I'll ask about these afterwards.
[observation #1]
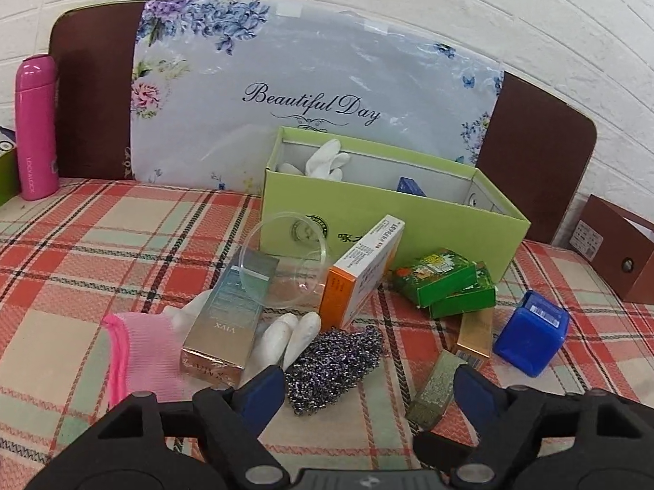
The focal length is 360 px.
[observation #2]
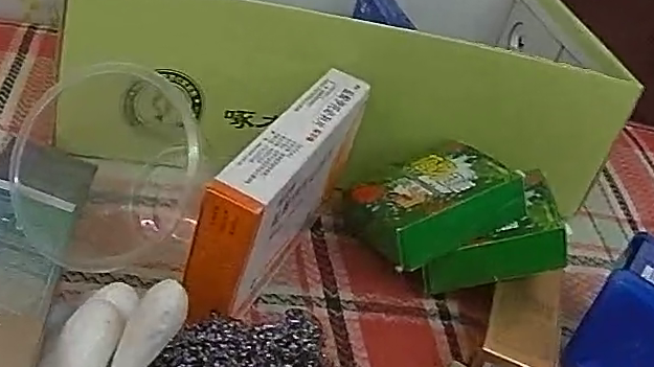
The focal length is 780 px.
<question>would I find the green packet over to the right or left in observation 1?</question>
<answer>right</answer>
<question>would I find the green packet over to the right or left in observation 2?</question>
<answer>right</answer>
